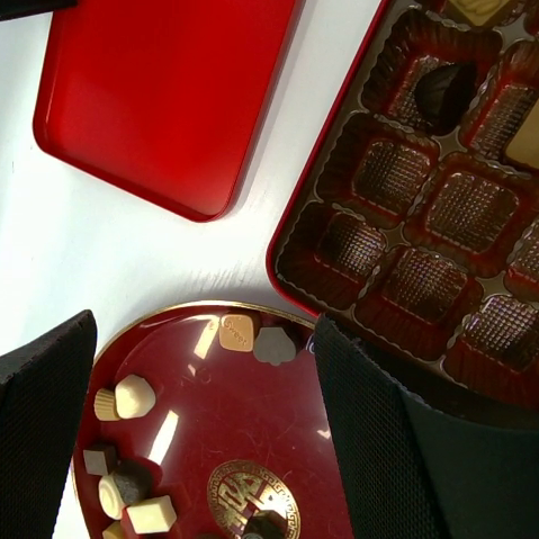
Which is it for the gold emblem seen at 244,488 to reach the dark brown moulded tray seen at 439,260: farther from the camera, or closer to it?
closer
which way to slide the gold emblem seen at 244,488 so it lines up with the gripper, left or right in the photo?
left
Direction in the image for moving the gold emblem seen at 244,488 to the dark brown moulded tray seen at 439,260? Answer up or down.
up
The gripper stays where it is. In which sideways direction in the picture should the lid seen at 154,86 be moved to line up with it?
right
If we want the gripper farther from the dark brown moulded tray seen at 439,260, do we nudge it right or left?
left
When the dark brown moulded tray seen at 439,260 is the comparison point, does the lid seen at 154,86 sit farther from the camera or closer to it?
farther
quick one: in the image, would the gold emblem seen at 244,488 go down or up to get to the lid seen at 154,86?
up
